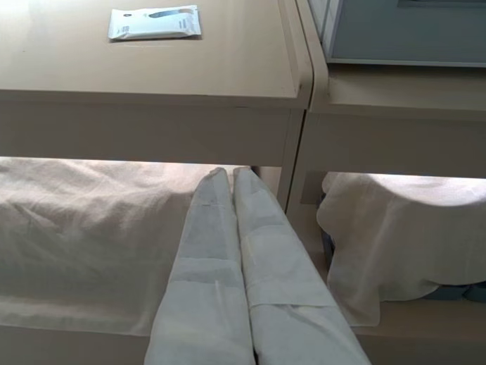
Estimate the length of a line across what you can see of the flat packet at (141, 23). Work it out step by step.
Actual size ≈ 12.3 cm
Opposite edges: (108, 25), (199, 21)
Apparent size = √((199 − 108)² + (25 − 21)²) = 91 px
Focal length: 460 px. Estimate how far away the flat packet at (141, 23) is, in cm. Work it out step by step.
Distance = focal length × actual size ÷ apparent size = 460 × 12.3 ÷ 91 = 62.2 cm
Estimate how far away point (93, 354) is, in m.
0.945
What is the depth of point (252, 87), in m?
0.509
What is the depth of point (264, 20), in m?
0.634
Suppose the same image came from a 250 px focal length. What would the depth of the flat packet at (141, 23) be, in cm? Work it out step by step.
Distance = focal length × actual size ÷ apparent size = 250 × 12.3 ÷ 91 = 33.8 cm
